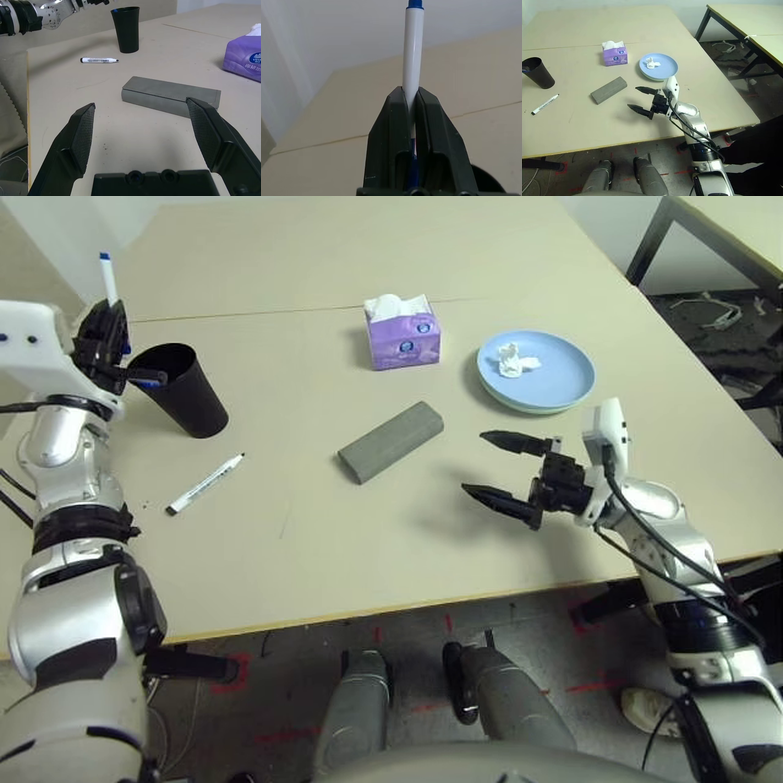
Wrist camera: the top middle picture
Next, the distance between the white marker at column 413, row 53 and the surface at column 501, row 150. Use a full sentence.
The distance separating the white marker at column 413, row 53 and the surface at column 501, row 150 is roughly 27.0cm.
Please compute the straight-line distance between the surface at column 511, row 101 and the surface at column 338, row 185. Use a full sentence.
Taking depth into account, the surface at column 511, row 101 and the surface at column 338, row 185 are 33.1cm apart.
Is the surface at column 511, row 101 located more distant from the camera compared to the white marker at column 413, row 53? Write 1 for yes and 0 for no.
1
Please report how much more distance separates the camera from the surface at column 386, row 84 than from the surface at column 478, row 93. Use a full sentence.
Measured from the camera, the surface at column 386, row 84 sits behind the surface at column 478, row 93 by 17.8cm.
Could you estimate how far the surface at column 501, row 150 is from the camera? Use a full sentence.
The estimated depth of the surface at column 501, row 150 from the camera is 32.4cm.
Compute the depth of the surface at column 506, row 175 in camera coordinates. Use a full sentence.
The surface at column 506, row 175 appears at a camera distance of 28.6cm.
How far from the camera would you say the surface at column 338, row 185 is? Use a full sentence.
The camera is separated from the surface at column 338, row 185 by 35.1cm.
